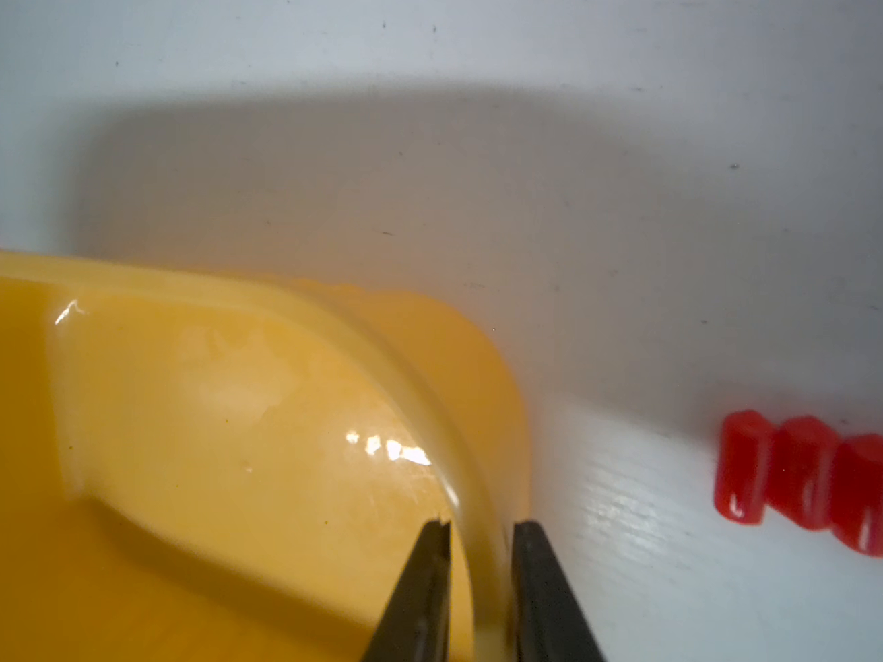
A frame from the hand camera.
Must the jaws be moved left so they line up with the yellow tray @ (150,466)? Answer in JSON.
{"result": true}

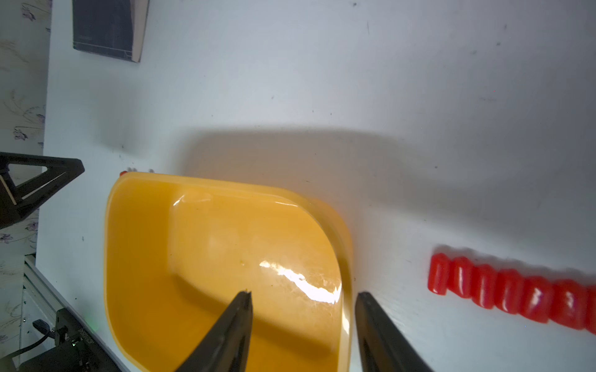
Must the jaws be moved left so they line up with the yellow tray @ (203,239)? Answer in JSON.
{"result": true}

